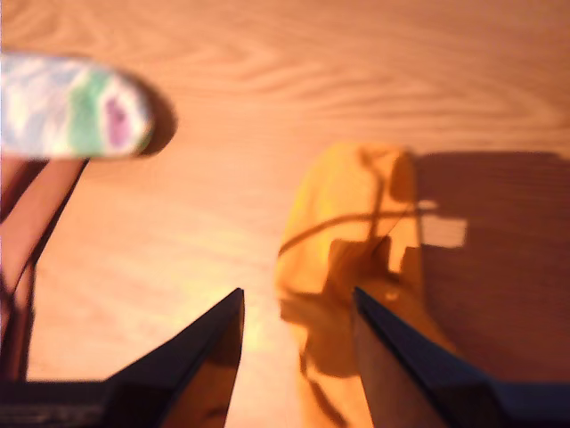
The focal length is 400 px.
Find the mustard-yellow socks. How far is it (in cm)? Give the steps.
Position in the image: (356, 224)
Edges: (278, 302), (422, 271)
Apparent size = √((422 - 278)² + (302 - 271)²) = 147 px
Physical size ≈ 8.1 cm
Depth = focal length · physical size / apparent size = 400 · 8.1 / 147 = 22.0 cm
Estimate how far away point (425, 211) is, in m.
0.238
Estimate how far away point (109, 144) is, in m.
0.236
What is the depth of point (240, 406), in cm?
23.5
